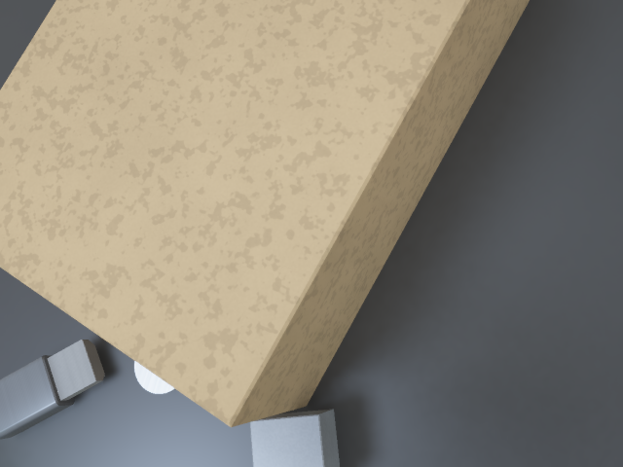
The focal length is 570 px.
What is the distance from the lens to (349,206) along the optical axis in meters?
0.148

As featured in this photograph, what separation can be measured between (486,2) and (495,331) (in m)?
0.112

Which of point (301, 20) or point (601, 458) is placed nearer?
point (301, 20)

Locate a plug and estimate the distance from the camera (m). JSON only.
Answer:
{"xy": [47, 386], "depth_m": 0.232}

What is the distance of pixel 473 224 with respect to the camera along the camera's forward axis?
0.712 ft

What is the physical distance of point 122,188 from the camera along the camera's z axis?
166 millimetres

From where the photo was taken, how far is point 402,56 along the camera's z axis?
0.505 feet

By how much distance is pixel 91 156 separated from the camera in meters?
0.171

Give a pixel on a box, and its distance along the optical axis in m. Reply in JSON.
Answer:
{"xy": [231, 173], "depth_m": 0.159}

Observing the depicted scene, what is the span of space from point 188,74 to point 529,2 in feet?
0.480

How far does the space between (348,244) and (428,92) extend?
0.048m

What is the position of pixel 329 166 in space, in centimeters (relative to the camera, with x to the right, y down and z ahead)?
(0.5, -1.8, 15.2)

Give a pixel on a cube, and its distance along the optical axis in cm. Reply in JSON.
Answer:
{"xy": [295, 440], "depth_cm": 19.1}

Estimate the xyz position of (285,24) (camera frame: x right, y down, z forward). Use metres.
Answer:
(-0.007, -0.060, 0.165)

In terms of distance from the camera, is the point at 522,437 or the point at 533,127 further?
the point at 533,127

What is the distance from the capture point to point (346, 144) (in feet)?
0.500

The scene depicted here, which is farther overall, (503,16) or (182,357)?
(503,16)

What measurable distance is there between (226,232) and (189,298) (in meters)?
0.020

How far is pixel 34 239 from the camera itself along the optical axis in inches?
6.68

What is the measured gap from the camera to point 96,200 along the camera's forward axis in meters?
0.167
